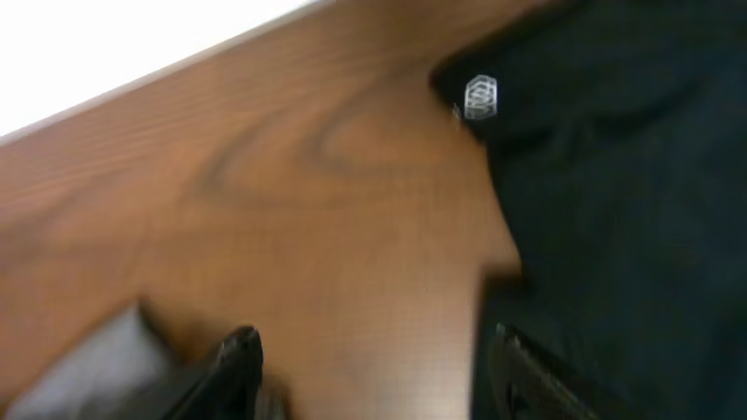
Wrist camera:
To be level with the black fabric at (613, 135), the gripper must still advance 14.7 cm.
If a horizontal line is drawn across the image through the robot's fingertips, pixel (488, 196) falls above it.
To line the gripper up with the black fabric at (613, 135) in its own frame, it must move 1.4 cm up.
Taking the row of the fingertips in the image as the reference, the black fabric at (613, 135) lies above it.
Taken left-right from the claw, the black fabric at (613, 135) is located 14.0 cm right.
